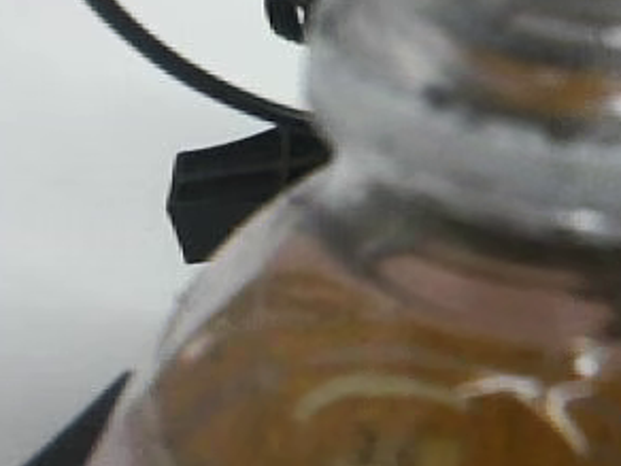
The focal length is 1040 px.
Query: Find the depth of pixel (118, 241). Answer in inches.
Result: 13.5 in
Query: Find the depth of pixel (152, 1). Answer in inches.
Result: 19.7 in
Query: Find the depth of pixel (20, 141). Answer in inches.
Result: 15.3 in
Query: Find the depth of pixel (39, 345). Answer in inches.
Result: 11.8 in
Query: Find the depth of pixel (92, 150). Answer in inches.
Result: 15.2 in
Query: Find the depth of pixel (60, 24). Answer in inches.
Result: 18.5 in
